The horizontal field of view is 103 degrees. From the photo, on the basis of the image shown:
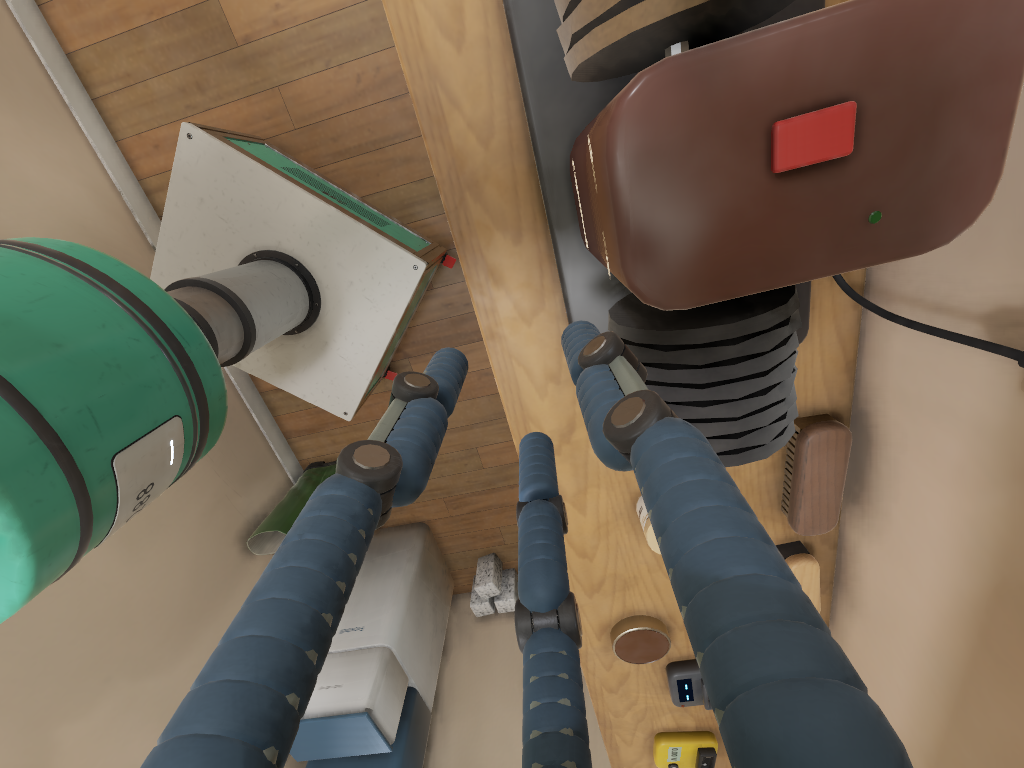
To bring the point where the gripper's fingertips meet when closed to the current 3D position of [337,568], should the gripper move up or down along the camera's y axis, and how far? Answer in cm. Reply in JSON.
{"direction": "down", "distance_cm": 2.7}

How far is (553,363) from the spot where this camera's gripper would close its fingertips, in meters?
0.268

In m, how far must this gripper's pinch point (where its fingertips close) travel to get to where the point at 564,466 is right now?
0.337

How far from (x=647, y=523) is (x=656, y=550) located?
0.121 ft

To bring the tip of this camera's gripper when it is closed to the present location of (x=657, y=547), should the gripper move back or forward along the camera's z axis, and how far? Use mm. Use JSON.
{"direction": "forward", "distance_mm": 301}

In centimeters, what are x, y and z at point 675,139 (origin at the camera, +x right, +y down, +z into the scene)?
(7.1, -10.6, 17.9)

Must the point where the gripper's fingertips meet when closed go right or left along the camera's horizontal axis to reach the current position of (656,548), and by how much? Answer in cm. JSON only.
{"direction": "right", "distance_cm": 16.1}

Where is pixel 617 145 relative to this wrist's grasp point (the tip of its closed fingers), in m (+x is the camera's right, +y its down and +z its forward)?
(0.042, -0.111, 0.014)

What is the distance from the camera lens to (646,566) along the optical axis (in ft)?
1.810

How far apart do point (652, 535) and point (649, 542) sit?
11 mm

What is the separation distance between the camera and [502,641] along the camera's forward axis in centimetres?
159.7

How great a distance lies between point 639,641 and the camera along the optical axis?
1.926 feet

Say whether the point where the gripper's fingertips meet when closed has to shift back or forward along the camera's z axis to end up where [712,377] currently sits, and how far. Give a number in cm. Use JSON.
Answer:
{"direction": "forward", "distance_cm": 6.9}

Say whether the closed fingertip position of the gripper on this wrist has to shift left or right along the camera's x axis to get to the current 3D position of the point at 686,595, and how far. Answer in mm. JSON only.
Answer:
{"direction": "right", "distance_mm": 20}

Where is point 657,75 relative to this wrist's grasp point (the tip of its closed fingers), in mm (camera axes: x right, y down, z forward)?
(56, -133, 3)

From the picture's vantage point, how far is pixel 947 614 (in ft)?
1.240

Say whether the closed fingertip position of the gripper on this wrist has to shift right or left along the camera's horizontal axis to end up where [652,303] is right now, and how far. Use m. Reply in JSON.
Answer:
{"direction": "right", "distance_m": 0.068}

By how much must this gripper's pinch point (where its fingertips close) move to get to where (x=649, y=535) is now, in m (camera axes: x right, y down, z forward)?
(0.150, 0.164, 0.293)

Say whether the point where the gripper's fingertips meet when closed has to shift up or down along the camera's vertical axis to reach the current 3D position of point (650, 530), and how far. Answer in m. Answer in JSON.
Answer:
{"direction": "down", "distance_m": 0.157}
